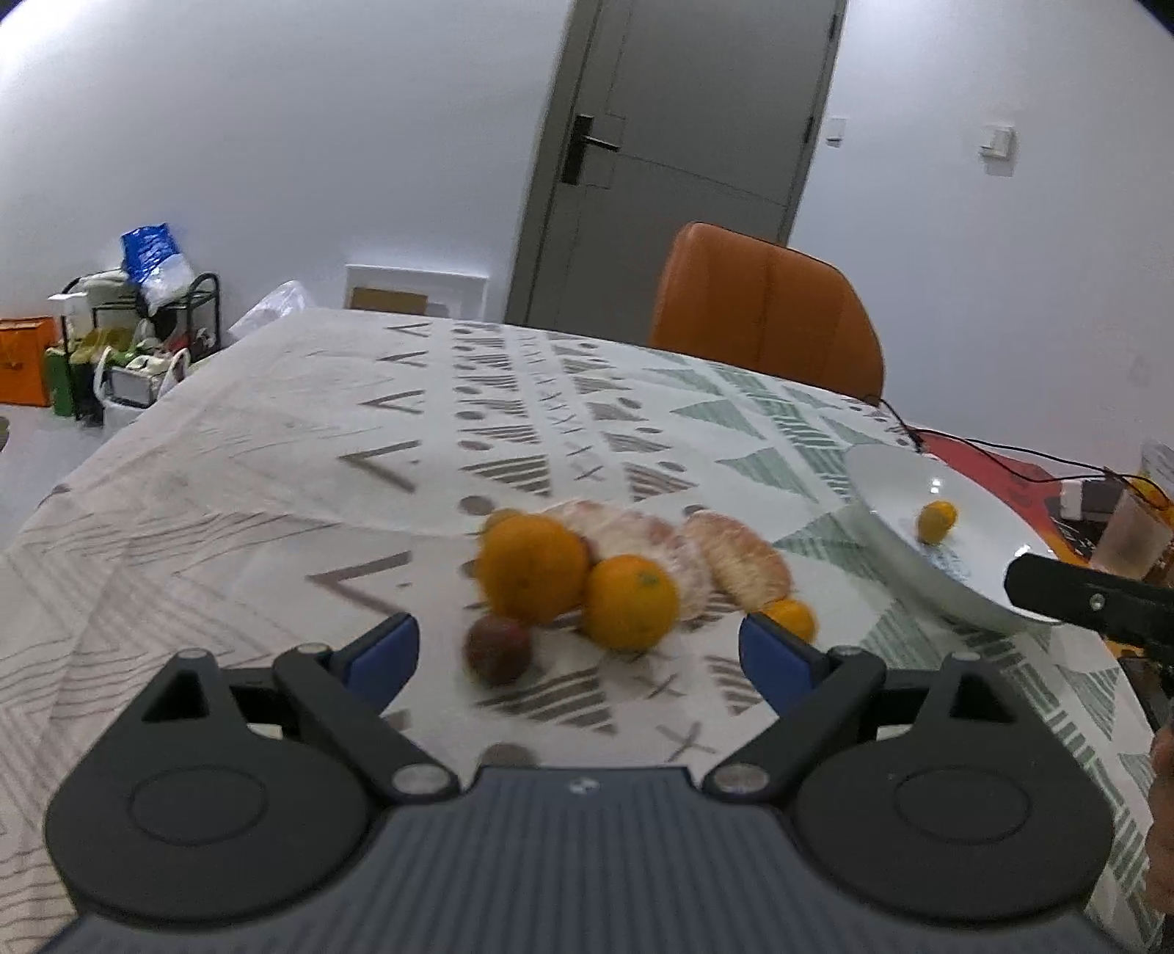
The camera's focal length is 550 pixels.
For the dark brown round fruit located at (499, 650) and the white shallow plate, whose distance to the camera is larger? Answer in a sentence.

Between the dark brown round fruit located at (499, 650) and the white shallow plate, the one lying at greater depth is the white shallow plate.

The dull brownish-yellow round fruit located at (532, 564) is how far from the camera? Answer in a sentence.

The estimated depth of the dull brownish-yellow round fruit located at (532, 564) from the camera is 199 millimetres.

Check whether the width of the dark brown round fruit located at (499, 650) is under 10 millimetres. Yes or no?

No.

